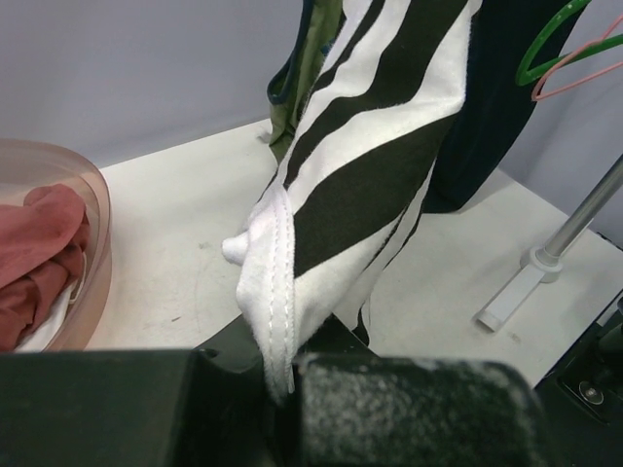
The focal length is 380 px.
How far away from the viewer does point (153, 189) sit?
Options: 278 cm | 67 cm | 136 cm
67 cm
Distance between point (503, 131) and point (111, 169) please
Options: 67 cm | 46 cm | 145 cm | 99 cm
67 cm
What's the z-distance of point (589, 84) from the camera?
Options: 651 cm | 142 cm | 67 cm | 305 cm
67 cm
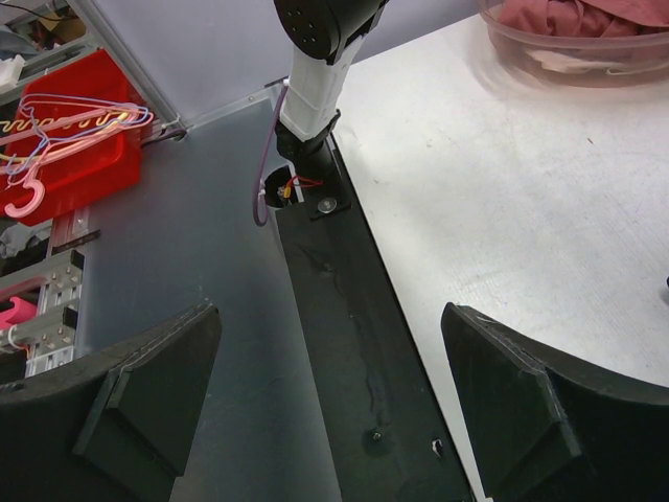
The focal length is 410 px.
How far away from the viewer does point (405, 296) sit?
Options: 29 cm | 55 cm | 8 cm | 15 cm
55 cm
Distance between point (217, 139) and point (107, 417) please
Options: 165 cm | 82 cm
82 cm
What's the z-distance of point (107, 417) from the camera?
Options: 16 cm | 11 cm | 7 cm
7 cm
